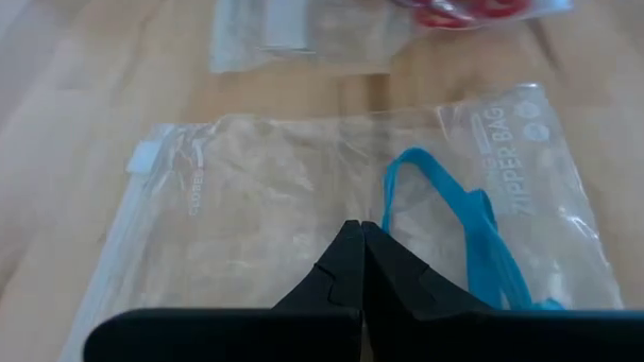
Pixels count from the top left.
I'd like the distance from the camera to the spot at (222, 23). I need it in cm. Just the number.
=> 16.5
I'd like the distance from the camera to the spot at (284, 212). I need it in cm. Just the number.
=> 11.3
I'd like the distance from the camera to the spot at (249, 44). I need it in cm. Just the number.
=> 15.5
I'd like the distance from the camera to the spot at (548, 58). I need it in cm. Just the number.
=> 12.6
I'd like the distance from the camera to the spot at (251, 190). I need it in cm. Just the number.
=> 11.8
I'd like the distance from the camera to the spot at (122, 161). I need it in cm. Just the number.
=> 12.6
